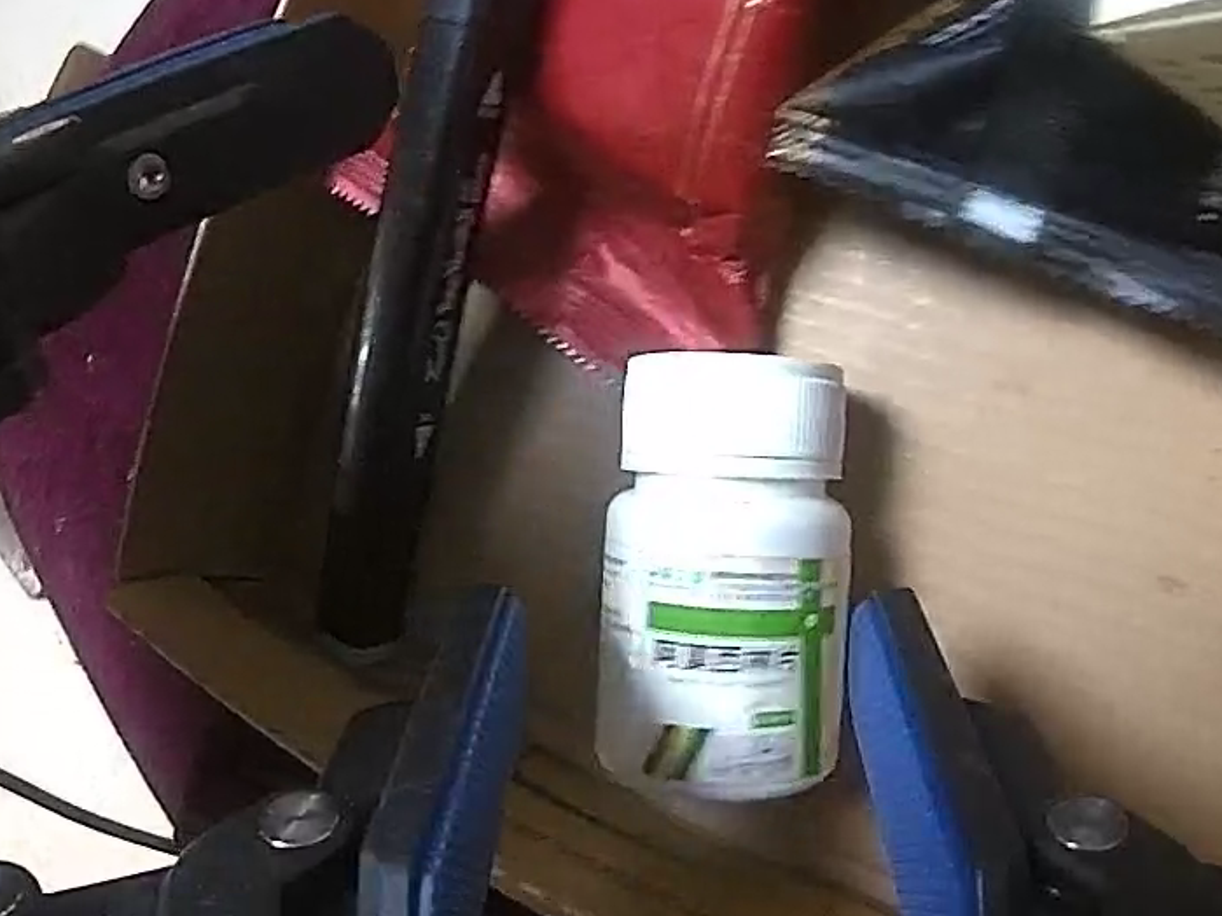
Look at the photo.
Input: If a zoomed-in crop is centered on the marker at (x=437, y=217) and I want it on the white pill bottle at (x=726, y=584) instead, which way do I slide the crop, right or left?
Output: right
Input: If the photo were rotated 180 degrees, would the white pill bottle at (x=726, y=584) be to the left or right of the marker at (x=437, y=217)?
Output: left
